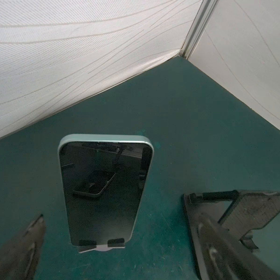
The range from the camera to the phone seen at [105, 191] is 5 inches.
